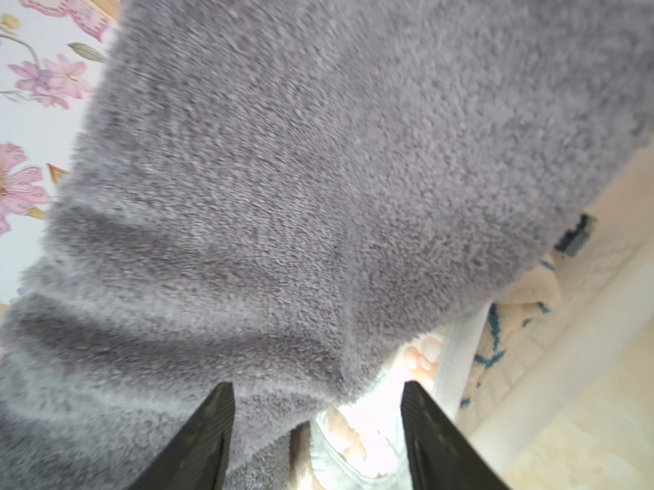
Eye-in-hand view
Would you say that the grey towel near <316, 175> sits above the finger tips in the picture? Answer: Yes.
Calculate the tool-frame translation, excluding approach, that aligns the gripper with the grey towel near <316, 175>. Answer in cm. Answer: Left by 0.1 centimeters and up by 5.5 centimeters.
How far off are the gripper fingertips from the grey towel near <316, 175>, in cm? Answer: 8.8 centimeters.
